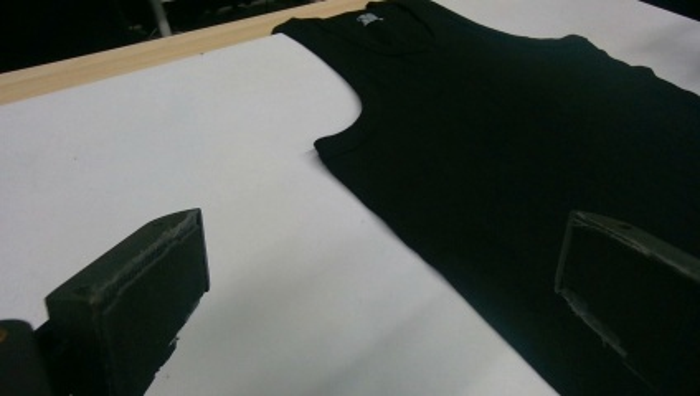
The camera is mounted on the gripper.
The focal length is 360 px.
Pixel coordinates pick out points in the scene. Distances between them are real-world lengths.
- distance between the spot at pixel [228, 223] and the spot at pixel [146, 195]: 2.4 inches
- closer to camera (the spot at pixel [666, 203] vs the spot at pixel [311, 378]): the spot at pixel [311, 378]
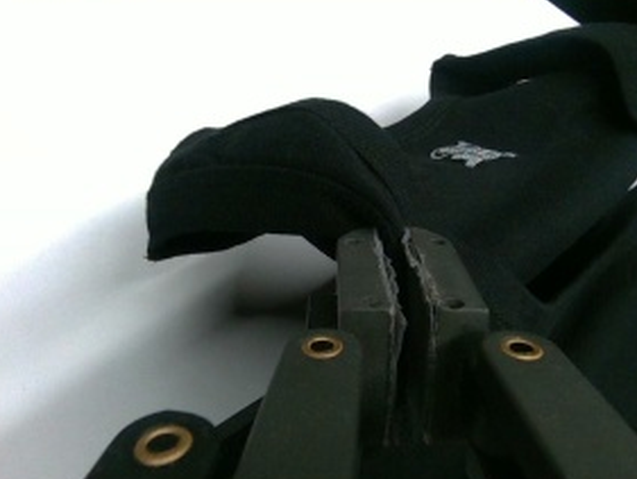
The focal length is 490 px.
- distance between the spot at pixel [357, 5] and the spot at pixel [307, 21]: 2.2 inches
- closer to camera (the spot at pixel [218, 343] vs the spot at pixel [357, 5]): the spot at pixel [218, 343]
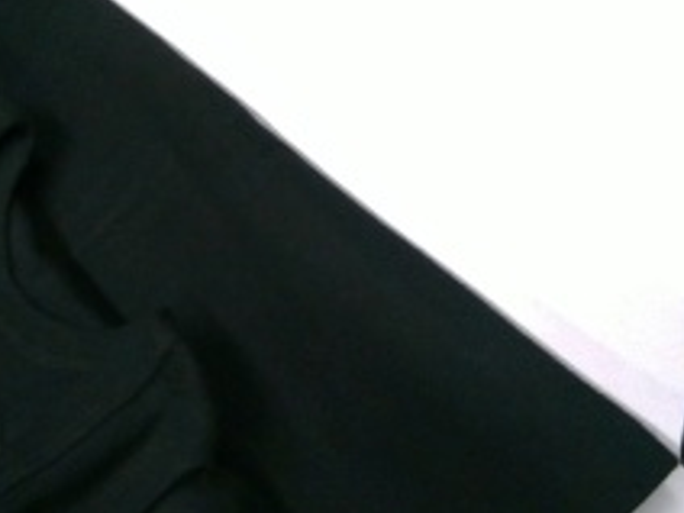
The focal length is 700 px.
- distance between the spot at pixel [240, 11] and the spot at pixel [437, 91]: 3.9 inches
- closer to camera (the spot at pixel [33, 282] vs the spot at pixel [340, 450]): the spot at pixel [340, 450]
